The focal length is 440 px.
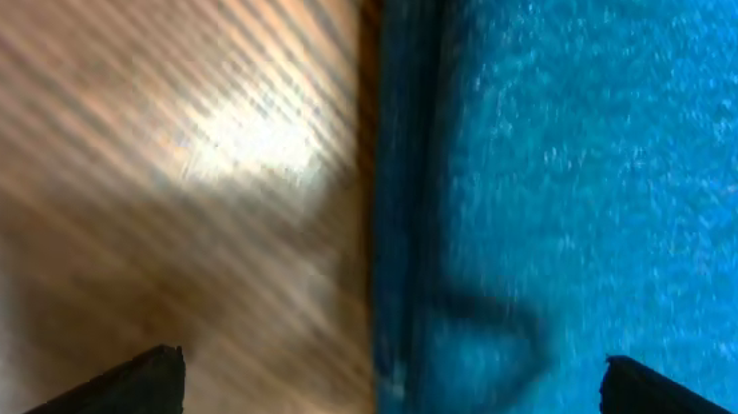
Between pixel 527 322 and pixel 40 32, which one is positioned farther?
pixel 527 322

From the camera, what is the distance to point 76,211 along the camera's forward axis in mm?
88

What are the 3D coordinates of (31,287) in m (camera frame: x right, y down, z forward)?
(-0.066, 0.016, 0.088)

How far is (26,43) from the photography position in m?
0.080

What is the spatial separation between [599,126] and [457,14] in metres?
0.040

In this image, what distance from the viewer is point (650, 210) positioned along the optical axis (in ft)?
0.332

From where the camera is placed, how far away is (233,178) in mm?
100

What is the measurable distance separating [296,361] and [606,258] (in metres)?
0.084

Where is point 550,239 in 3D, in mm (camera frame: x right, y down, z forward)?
(41, 7, 96)

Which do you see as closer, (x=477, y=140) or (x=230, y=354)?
(x=477, y=140)

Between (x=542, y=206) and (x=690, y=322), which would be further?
(x=690, y=322)

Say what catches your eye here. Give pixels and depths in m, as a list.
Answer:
- blue cloth (603, 176): 0.095 m

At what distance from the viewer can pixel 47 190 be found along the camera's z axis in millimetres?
86

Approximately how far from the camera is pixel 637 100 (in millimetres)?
92

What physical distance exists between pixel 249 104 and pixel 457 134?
0.152ft

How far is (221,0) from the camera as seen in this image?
9.1 cm

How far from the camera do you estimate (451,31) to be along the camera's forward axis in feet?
0.260
